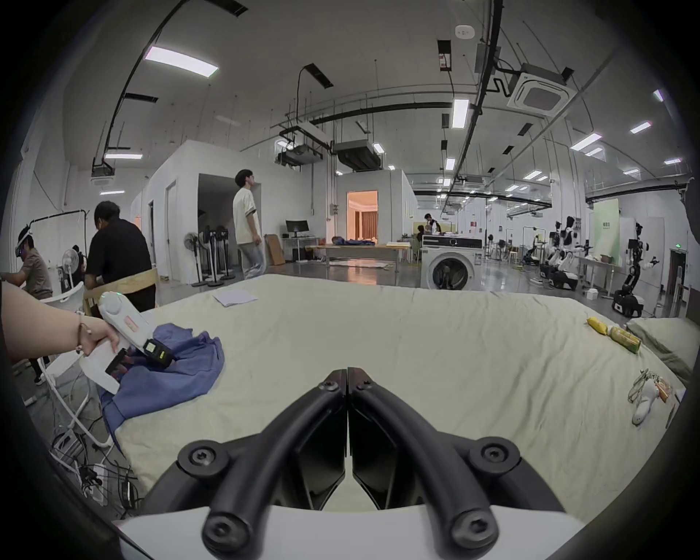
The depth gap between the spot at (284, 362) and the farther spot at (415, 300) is 42 cm.
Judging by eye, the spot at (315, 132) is 416 cm from the camera.
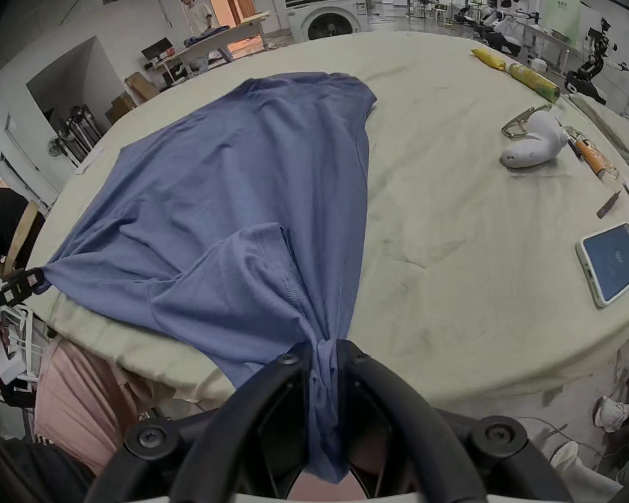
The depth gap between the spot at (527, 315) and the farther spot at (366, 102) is 16 cm.
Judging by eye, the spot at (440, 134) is 24 cm from the camera.
